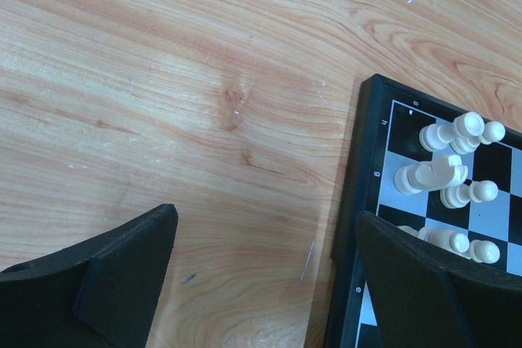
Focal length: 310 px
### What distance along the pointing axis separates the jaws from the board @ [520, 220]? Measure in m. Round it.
0.03

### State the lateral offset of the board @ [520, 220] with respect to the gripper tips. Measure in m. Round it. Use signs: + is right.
0.16

